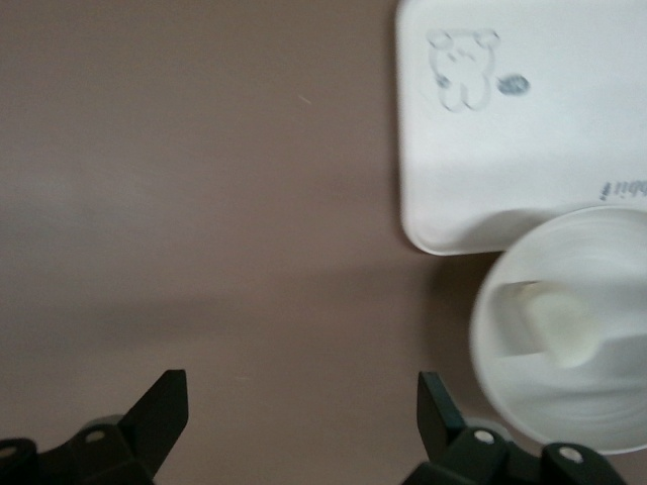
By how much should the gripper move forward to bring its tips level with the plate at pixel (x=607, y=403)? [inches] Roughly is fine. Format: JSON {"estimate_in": 7}
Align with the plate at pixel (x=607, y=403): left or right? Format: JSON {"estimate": "right"}
